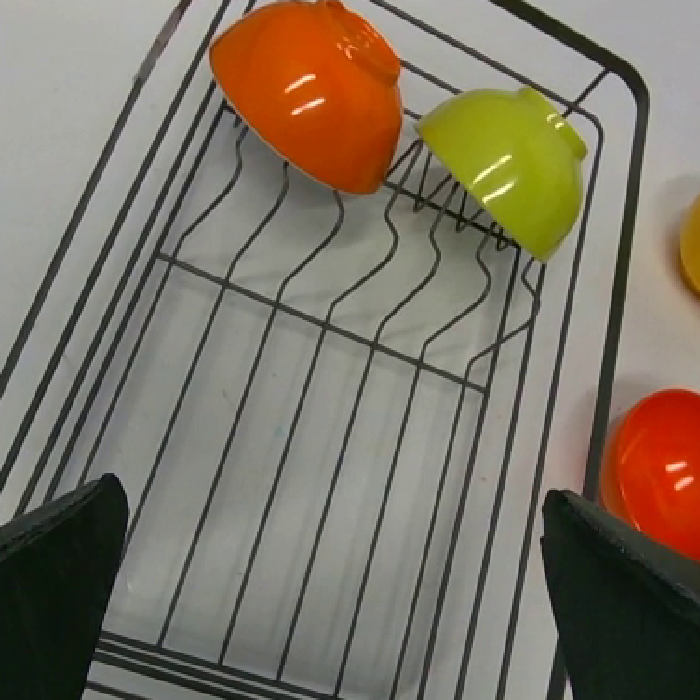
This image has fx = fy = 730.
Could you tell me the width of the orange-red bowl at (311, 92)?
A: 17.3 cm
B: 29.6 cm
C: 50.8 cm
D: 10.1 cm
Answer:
D: 10.1 cm
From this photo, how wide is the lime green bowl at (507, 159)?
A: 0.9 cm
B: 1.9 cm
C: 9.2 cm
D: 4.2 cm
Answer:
C: 9.2 cm
